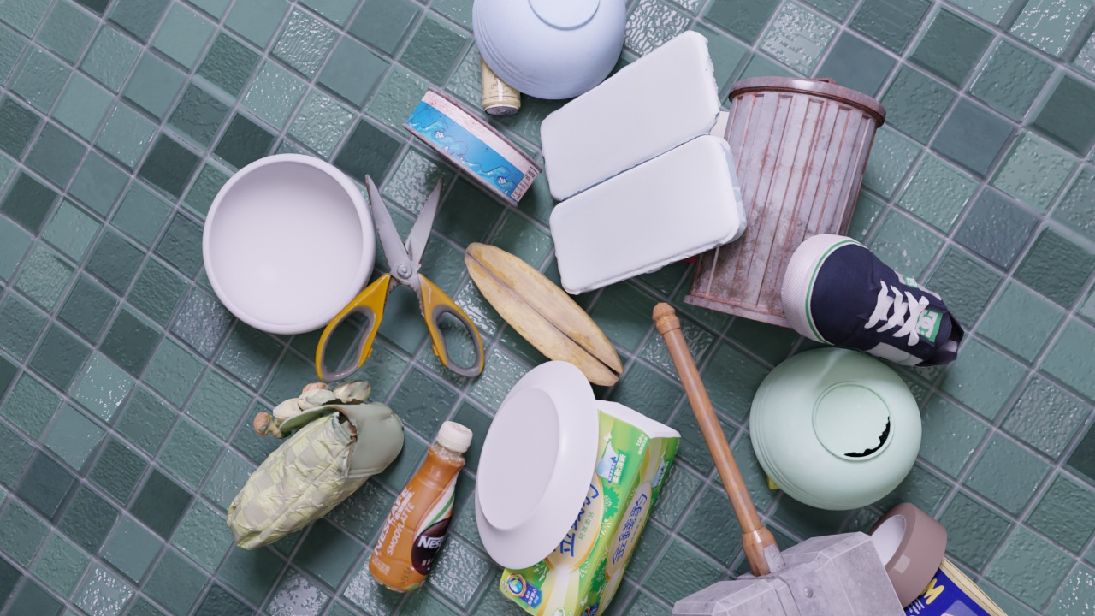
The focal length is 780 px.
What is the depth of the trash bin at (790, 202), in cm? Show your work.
Edges: (814, 78), (758, 321)
Actual size ≈ 21.6 cm
Size in the image = √((814 − 758)² + (321 − 78)²) = 249 px
Depth = focal length × actual size / size in the image = 780 × 21.6 / 249 = 67.7 cm
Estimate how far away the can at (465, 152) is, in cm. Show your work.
Edges: (417, 104), (529, 187)
Actual size ≈ 13.1 cm
Size in the image = √((529 − 417)² + (187 − 104)²) = 139 px
Depth = focal length × actual size / size in the image = 780 × 13.1 / 139 = 73.5 cm
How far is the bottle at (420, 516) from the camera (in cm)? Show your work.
Edges: (462, 425), (388, 589)
Actual size ≈ 17.7 cm
Size in the image = √((462 − 388)² + (589 − 425)²) = 180 px
Depth = focal length × actual size / size in the image = 780 × 17.7 / 180 = 76.7 cm
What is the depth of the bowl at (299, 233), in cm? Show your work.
Edges: (287, 154), (287, 334)
Actual size ≈ 18.2 cm
Size in the image = 334 − 154 = 180 px
Depth = focal length × actual size / size in the image = 780 × 18.2 / 180 = 78.9 cm
